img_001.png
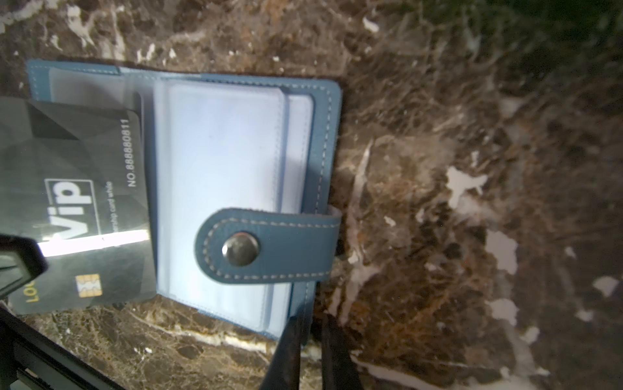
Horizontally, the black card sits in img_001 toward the left.
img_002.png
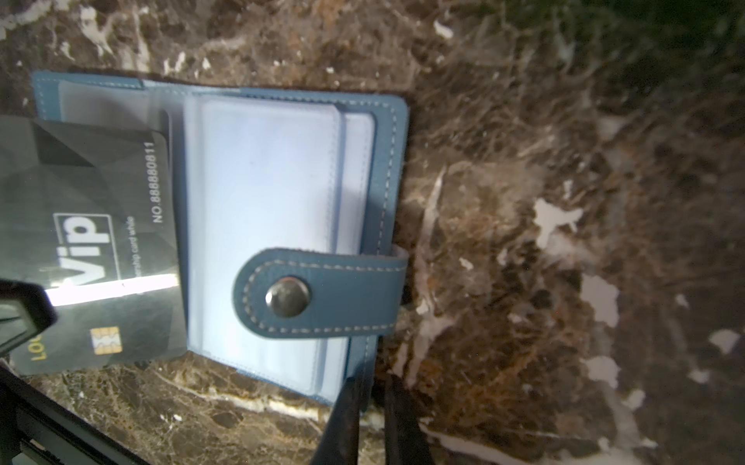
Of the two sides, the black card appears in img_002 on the left.
